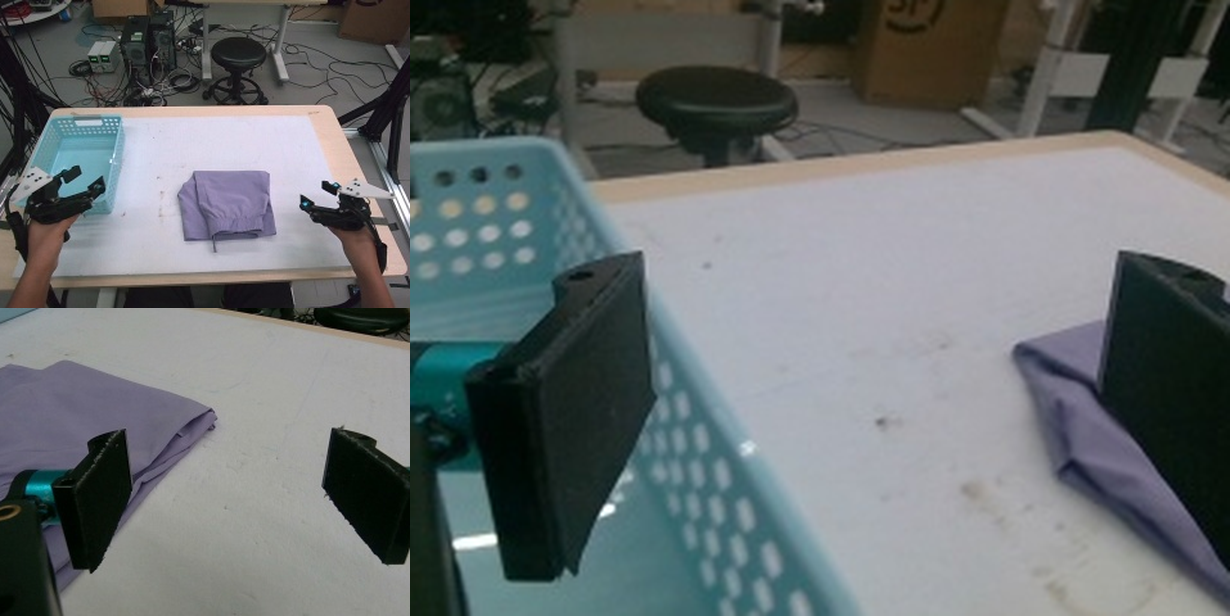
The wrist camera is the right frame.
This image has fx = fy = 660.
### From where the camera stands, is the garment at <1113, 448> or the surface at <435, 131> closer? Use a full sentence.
Of the garment at <1113, 448> and the surface at <435, 131>, the shallower in depth is the garment at <1113, 448>.

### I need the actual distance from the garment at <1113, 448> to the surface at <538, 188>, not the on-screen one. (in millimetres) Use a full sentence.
The segment joining the garment at <1113, 448> and the surface at <538, 188> has a length of 305 mm.

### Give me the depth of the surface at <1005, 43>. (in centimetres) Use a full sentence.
From where the picture was taken, the surface at <1005, 43> is about 289.8 cm away.

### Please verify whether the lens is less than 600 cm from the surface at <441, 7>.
yep

